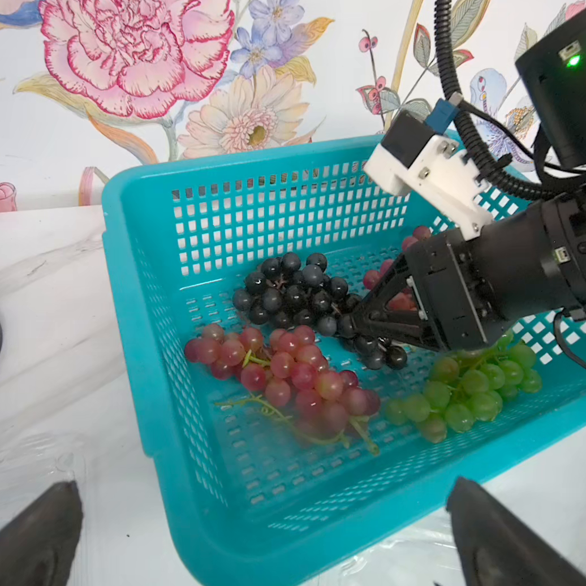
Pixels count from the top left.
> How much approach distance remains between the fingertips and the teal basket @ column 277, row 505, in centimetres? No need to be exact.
10 centimetres
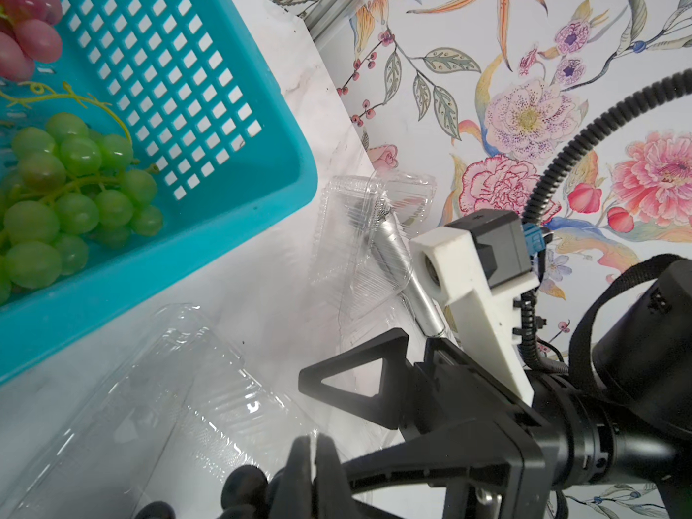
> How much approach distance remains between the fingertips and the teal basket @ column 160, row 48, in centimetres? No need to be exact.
17 centimetres
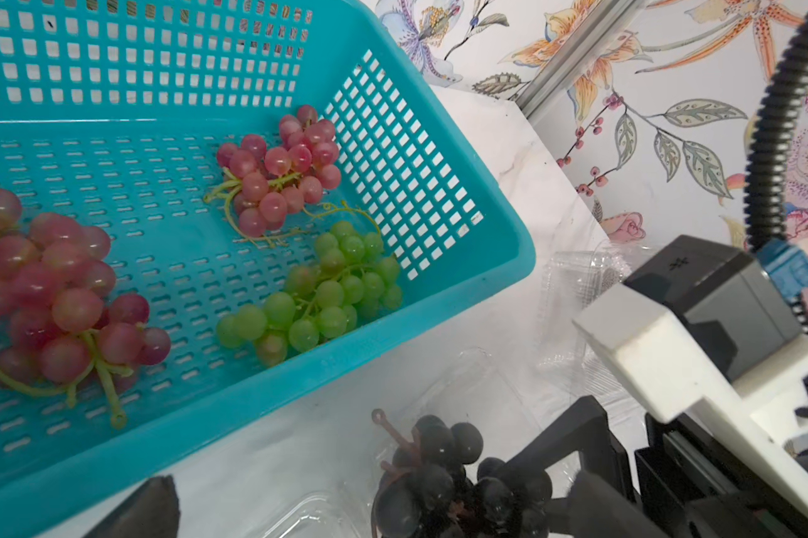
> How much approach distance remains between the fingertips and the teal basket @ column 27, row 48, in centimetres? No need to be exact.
20 centimetres
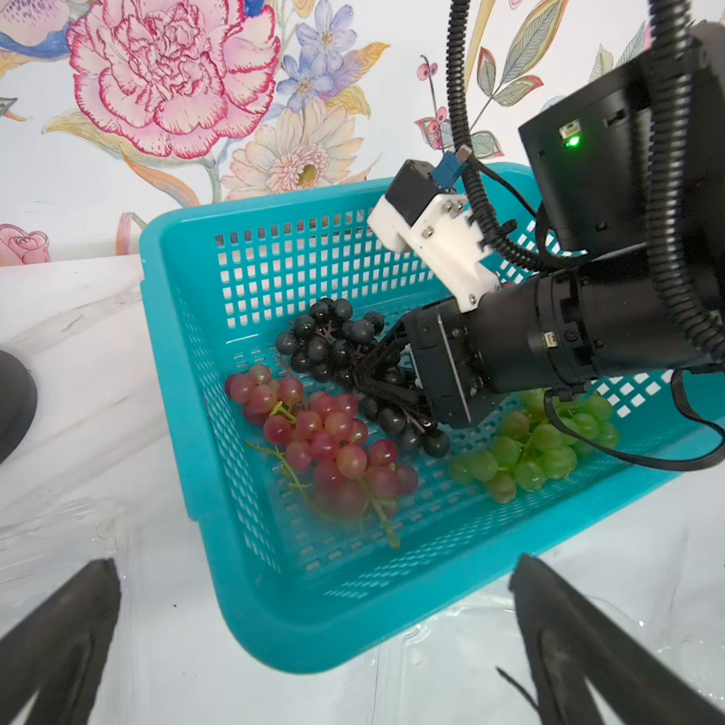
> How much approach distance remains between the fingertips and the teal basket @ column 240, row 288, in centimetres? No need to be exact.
24 centimetres
